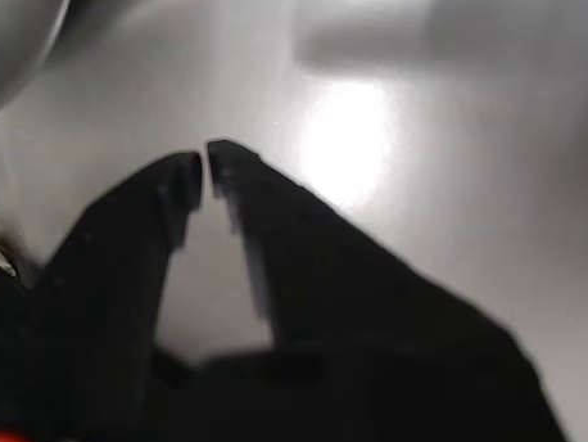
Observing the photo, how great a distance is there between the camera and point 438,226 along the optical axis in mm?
144

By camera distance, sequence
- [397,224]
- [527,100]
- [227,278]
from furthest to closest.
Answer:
1. [227,278]
2. [397,224]
3. [527,100]

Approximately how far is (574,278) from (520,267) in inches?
0.64

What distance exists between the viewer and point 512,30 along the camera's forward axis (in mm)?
105

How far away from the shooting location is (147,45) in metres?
0.154

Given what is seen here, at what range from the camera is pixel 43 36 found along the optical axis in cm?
13.7

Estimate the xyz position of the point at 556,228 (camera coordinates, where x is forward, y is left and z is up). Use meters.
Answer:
(0.126, -0.067, -0.002)

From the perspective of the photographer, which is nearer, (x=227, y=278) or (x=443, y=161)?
(x=443, y=161)

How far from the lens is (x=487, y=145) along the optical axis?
0.124 metres

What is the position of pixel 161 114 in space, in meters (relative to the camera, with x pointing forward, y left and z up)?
(0.169, 0.041, 0.033)

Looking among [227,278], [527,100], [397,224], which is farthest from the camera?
[227,278]

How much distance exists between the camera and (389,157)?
14.0 centimetres

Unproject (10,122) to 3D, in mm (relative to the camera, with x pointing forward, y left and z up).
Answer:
(212, 121, 42)

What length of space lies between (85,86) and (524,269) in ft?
0.498

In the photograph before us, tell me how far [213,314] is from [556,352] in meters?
0.136

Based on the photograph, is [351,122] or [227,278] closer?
[351,122]

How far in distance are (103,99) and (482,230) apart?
128 mm

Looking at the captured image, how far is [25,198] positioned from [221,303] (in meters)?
0.114

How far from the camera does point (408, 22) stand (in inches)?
4.57

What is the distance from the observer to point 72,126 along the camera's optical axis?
194mm

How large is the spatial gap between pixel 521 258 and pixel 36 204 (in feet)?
0.694

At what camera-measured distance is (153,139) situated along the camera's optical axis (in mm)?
177
